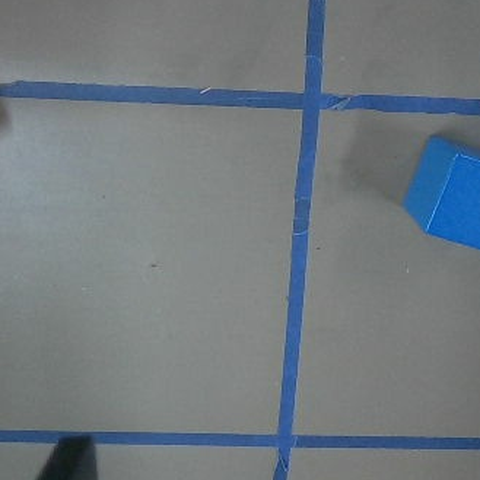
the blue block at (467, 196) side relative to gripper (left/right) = right
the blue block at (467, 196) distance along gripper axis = 22.0 cm
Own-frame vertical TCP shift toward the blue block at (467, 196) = up
